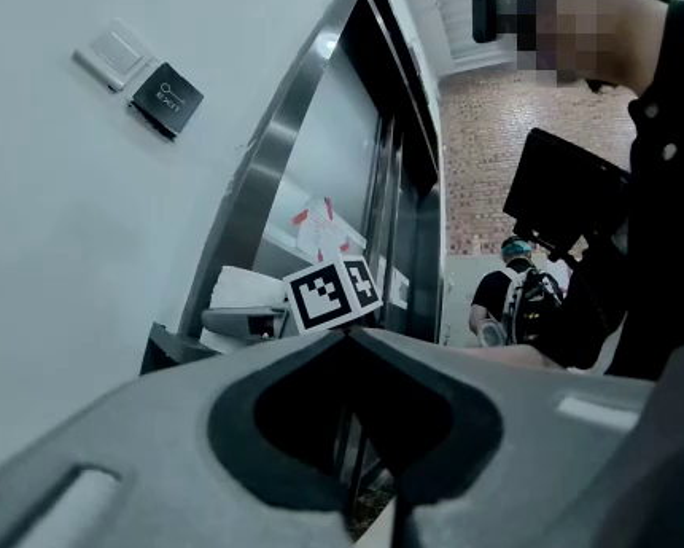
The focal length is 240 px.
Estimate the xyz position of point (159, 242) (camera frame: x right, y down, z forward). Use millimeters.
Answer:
(-253, -32, 289)

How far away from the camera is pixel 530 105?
233.5cm

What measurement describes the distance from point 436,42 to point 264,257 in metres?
4.67

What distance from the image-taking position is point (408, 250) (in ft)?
6.54

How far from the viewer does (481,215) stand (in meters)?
2.46

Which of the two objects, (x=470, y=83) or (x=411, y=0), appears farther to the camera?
(x=470, y=83)

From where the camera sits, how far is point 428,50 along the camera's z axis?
2837mm

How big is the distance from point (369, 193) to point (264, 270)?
2.776ft

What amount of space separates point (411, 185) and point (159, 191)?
7.192ft

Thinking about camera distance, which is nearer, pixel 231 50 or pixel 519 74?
pixel 231 50

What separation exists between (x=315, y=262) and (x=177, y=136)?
0.65 meters

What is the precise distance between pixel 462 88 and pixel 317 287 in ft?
15.18

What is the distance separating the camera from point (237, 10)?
28.6 centimetres

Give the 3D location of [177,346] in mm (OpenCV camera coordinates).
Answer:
(-165, 80, 222)

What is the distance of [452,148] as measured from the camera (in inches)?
111.65

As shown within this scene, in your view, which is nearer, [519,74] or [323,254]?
[323,254]

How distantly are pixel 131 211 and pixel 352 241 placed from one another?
37.38 inches

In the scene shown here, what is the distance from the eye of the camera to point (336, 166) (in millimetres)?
992

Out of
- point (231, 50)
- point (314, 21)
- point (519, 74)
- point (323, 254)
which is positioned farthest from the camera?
point (519, 74)

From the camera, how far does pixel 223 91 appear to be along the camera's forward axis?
322 mm

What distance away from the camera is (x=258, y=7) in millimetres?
320

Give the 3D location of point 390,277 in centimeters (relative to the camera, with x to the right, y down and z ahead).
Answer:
(28.0, 2.7, 139.1)

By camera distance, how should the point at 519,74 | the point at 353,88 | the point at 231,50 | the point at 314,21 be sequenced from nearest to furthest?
the point at 231,50
the point at 314,21
the point at 353,88
the point at 519,74
